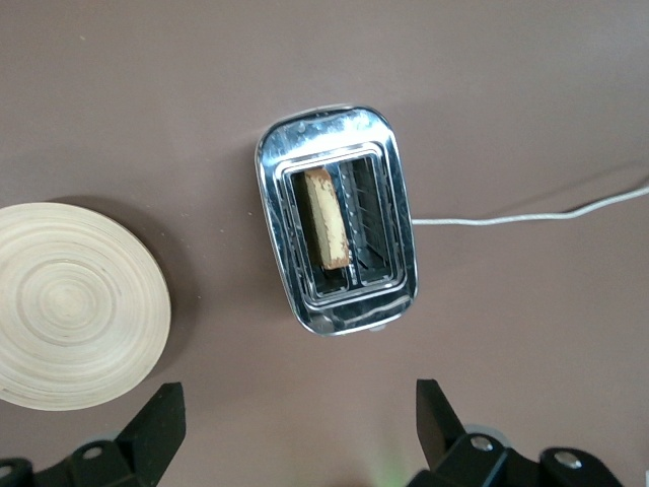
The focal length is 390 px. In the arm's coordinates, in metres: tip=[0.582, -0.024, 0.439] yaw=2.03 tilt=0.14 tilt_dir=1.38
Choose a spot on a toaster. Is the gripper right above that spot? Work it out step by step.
Toaster: at (337, 133)
Where the gripper would land: (286, 252)
Offset right in the picture ≈ 0.056 m
Offset up in the picture ≈ 0.123 m
Picture right, in the arm's axes = (cos(yaw), sin(yaw)) = (cos(2.03), sin(2.03)) = (-0.443, 0.896)
Picture up, in the arm's axes = (-sin(yaw), cos(yaw)) = (-0.896, -0.443)
Move = offset right * picture right + offset up * picture up = 0.056 * (-0.443, 0.896) + 0.123 * (-0.896, -0.443) = (-0.135, -0.004) m
Target = tip + move = (0.582, -0.024) + (-0.135, -0.004) = (0.447, -0.028) m
Distance to move = sqrt((-0.135)^2 + (-0.004)^2) = 0.135 m
Lined up (within 0.02 m)? 0.135 >= 0.02, so no
